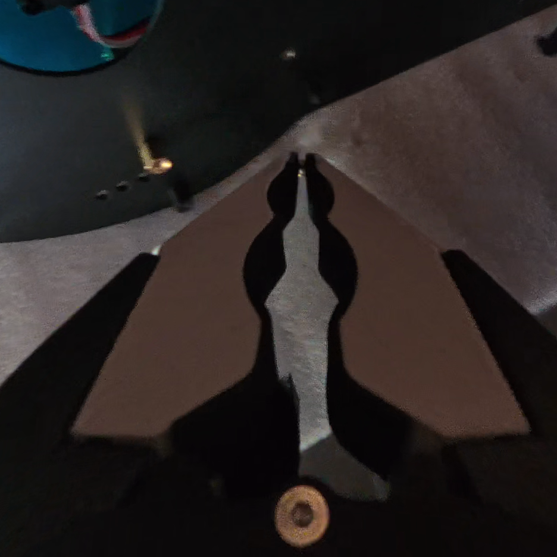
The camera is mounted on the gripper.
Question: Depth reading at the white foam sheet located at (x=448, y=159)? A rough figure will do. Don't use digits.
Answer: One hundred fifty-one millimetres.

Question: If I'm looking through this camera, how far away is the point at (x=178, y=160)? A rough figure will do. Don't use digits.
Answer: One hundred forty-four millimetres.

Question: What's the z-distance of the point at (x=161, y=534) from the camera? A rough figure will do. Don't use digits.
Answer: Fifty-six millimetres.

